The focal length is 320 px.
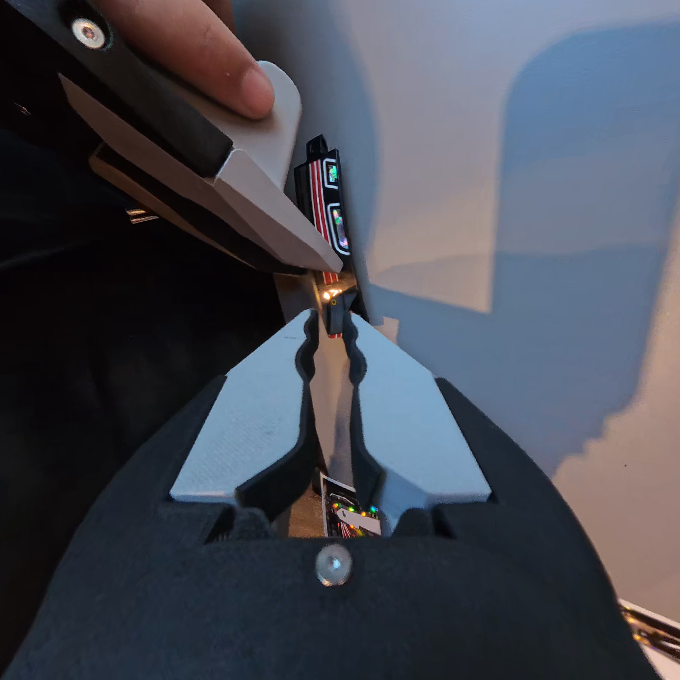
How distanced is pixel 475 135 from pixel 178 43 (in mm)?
100

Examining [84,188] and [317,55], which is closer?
[317,55]

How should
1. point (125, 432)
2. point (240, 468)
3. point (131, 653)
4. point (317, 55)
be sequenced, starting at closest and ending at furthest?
point (131, 653), point (240, 468), point (317, 55), point (125, 432)

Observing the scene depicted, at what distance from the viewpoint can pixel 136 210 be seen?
0.181m

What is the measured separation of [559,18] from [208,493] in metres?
0.163

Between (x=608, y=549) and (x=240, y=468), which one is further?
(x=608, y=549)

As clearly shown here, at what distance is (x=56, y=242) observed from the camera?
160 mm

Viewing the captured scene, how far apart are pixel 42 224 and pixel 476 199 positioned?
205 mm

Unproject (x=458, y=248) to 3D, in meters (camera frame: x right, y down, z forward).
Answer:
(0.048, -0.037, 0.132)

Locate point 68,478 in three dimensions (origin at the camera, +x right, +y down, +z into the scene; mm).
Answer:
(-139, 71, 158)

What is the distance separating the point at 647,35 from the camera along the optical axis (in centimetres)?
9.1

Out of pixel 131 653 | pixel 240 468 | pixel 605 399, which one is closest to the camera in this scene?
pixel 131 653

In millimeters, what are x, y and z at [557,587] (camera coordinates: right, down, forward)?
(35, 40, 51)

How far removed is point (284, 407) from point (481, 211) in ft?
0.343

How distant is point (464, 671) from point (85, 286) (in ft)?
0.679

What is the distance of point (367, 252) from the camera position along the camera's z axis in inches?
6.10

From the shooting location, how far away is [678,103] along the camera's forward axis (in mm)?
91

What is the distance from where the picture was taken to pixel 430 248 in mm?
138

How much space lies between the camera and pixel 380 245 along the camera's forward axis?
15.1 cm

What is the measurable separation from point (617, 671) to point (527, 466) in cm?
3.3

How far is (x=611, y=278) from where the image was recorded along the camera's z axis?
0.108m

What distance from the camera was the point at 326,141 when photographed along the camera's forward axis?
0.153 metres

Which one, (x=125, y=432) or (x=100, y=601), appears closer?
(x=100, y=601)
